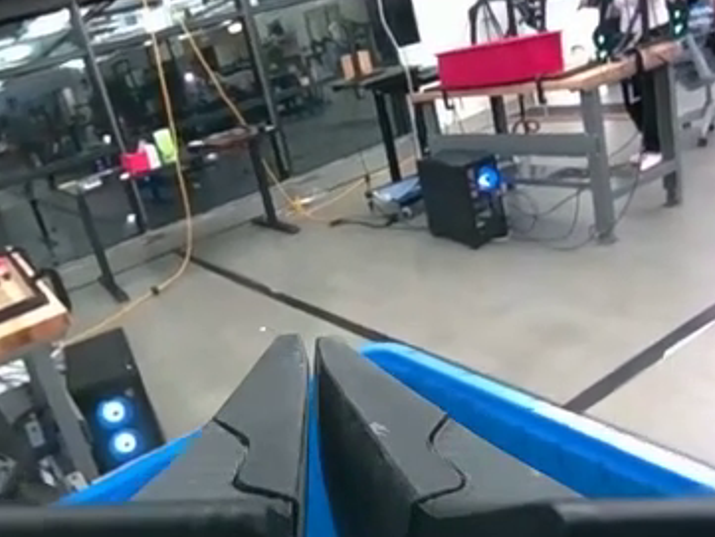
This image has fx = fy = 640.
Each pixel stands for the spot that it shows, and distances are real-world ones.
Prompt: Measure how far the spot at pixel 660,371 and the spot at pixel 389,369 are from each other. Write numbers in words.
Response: Two hundred two centimetres.

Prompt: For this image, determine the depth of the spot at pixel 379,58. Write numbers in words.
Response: Four hundred sixty-five centimetres.

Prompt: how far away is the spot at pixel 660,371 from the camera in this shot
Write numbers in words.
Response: Two hundred thirty-seven centimetres.

